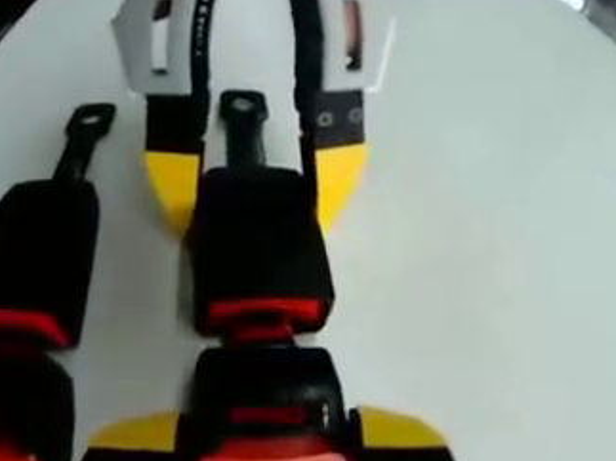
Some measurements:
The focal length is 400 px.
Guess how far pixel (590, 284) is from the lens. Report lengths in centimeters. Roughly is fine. Pixel (590, 284) sits about 21 centimeters away.
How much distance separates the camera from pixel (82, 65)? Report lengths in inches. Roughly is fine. Looks like 10 inches.
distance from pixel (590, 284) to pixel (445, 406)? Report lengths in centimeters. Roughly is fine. I'd say 14 centimeters.
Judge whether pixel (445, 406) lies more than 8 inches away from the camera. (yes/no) no
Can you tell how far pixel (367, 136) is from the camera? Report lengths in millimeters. 242 millimeters or so.
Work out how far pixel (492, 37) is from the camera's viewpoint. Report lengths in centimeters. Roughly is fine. Depth: 42 centimeters.
